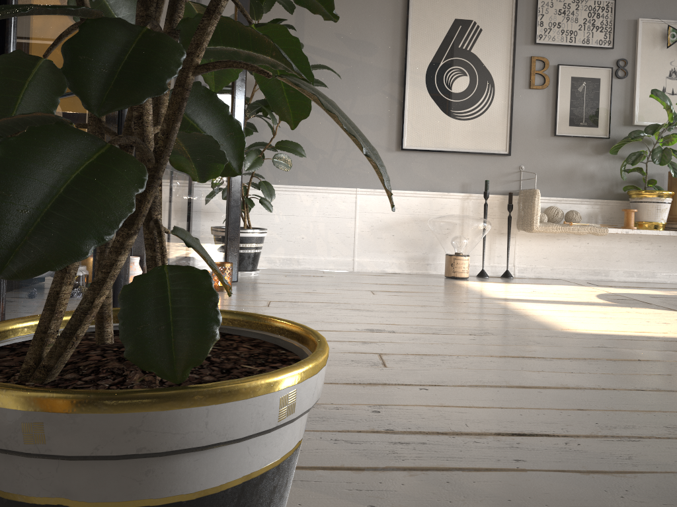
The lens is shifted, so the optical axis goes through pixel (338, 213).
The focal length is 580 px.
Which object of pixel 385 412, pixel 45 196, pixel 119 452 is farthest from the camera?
pixel 385 412

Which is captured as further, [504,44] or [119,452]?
[504,44]

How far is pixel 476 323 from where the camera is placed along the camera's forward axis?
236 cm

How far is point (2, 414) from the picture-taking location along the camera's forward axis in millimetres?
403

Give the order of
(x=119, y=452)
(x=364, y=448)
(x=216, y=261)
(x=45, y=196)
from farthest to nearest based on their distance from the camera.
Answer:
(x=216, y=261), (x=364, y=448), (x=119, y=452), (x=45, y=196)

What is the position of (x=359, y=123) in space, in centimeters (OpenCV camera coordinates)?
(16, -65, 422)

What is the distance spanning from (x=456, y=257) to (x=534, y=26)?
183cm

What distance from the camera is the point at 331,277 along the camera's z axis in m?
3.76

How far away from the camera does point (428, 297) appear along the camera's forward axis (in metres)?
3.03

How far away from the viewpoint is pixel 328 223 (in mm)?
4214

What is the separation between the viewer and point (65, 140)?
1.30 ft

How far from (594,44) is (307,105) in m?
4.24

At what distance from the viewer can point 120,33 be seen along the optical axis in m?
0.46

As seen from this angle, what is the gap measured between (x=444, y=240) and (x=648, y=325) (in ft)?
5.27

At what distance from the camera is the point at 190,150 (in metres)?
0.63

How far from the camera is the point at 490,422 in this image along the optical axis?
1.22 meters

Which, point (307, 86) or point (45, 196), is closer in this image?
point (45, 196)

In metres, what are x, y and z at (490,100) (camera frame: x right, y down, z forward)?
(1.10, -0.83, 4.26)

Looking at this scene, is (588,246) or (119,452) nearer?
(119,452)

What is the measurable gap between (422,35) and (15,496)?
4166mm

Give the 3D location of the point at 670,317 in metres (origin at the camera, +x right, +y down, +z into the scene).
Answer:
(1.54, 0.48, 2.72)

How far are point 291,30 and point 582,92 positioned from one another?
218cm

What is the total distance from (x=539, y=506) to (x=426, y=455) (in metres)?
0.22
